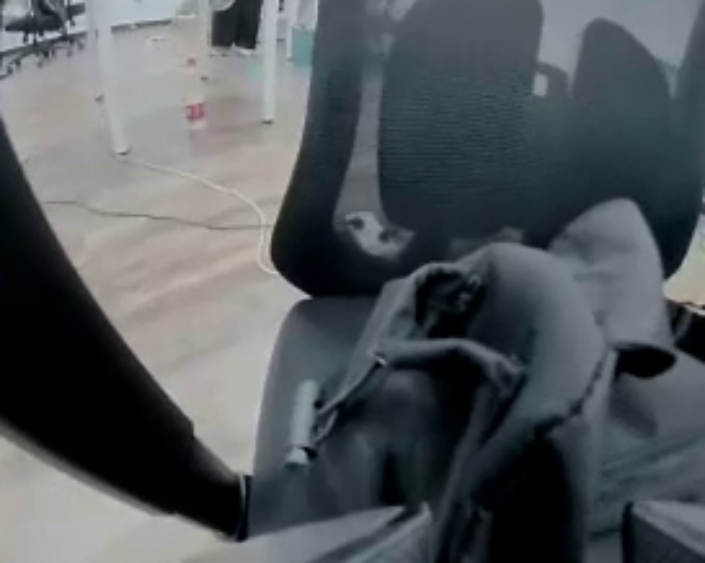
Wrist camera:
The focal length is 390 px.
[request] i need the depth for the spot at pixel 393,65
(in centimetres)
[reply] 31.3 centimetres
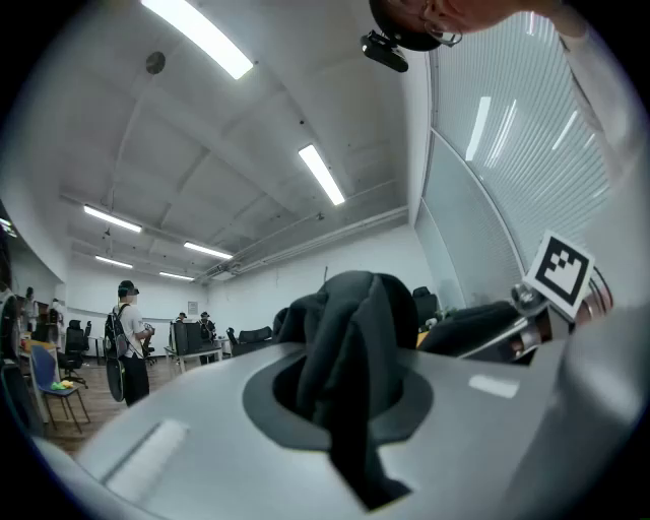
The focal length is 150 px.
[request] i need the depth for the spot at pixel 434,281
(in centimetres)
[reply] 257.5 centimetres
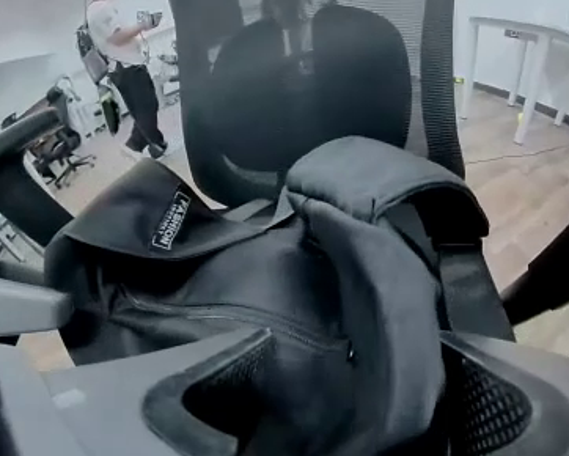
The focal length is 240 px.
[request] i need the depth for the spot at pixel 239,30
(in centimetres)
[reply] 30.5 centimetres
